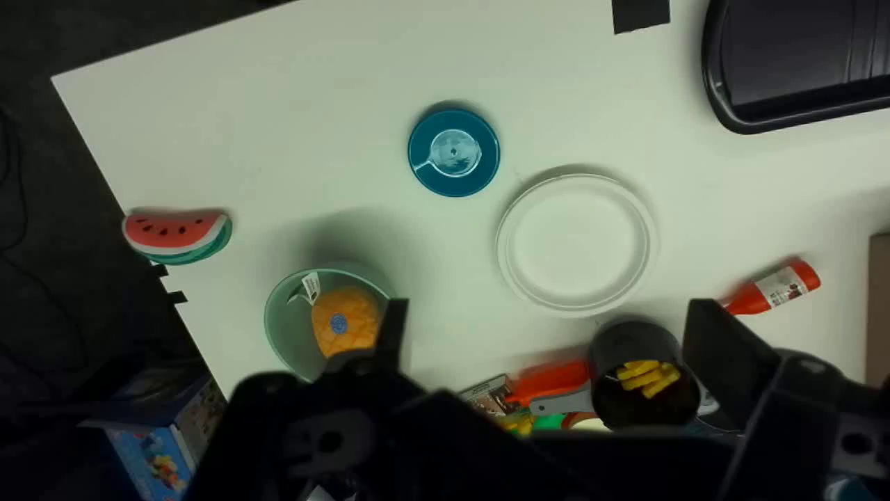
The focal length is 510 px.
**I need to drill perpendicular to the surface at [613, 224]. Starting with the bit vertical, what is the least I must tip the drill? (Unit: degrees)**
2°

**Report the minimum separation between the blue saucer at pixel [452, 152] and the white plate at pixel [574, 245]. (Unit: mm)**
38 millimeters

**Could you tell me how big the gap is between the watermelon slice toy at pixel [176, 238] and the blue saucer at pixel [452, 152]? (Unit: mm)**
231 millimeters

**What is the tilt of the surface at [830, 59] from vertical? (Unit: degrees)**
88°

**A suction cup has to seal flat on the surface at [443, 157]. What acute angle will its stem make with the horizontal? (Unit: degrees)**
88°

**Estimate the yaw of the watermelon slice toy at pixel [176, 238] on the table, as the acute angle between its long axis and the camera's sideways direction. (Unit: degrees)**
2°

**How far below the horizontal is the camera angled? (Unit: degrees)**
63°

